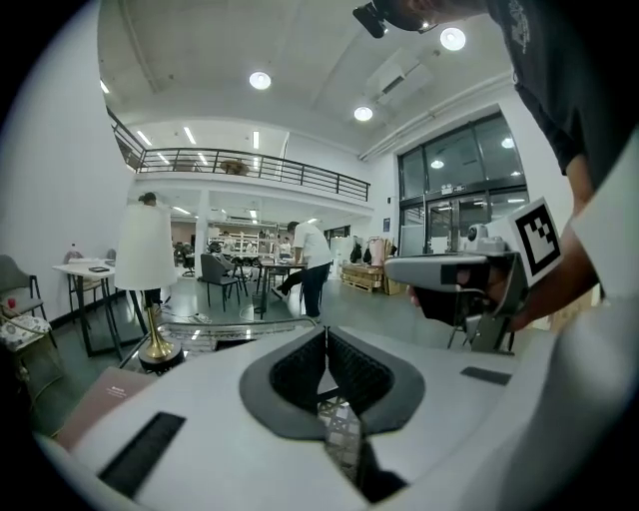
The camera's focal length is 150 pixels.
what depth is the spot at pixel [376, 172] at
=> The camera is 4972 mm from the spot at pixel [376, 172].
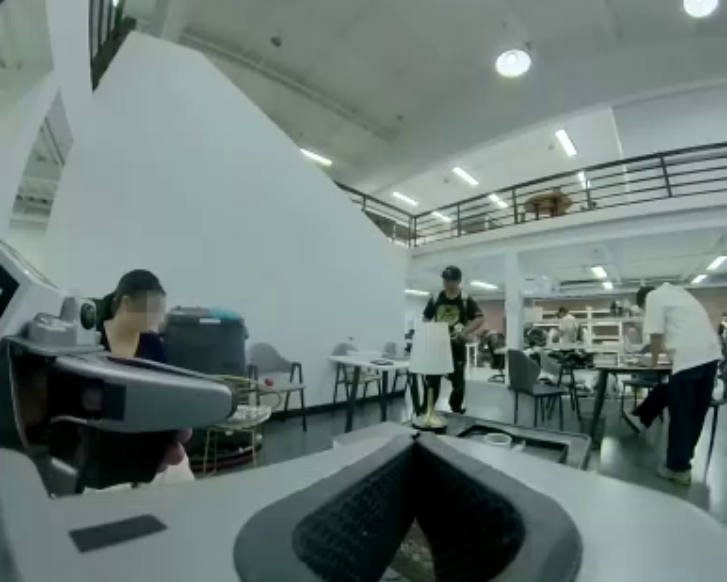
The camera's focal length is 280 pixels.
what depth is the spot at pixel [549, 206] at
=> The camera is 4330 mm from the spot at pixel [549, 206].
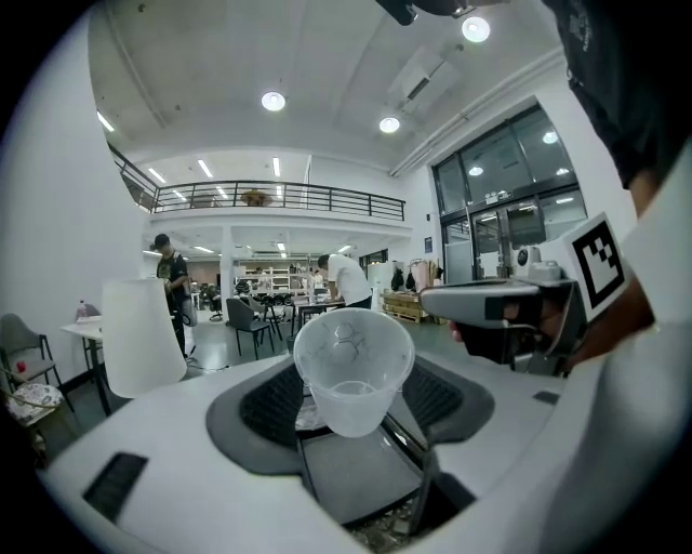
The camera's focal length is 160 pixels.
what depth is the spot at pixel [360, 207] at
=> The camera is 4684 mm from the spot at pixel [360, 207].
